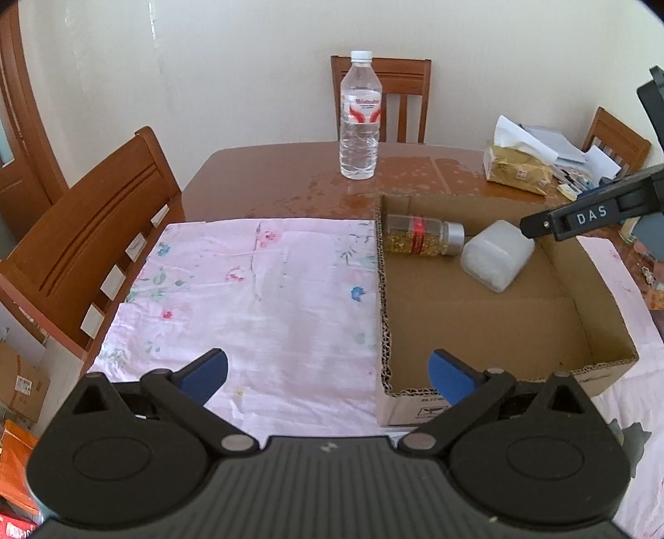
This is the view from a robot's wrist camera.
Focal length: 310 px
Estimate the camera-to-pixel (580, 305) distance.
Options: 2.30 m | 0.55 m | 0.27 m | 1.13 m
0.27 m

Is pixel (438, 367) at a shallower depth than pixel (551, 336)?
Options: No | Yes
Yes

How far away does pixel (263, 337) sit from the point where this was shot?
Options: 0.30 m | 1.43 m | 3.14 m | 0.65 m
0.30 m

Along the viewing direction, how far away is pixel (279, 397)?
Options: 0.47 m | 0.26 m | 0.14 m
0.26 m

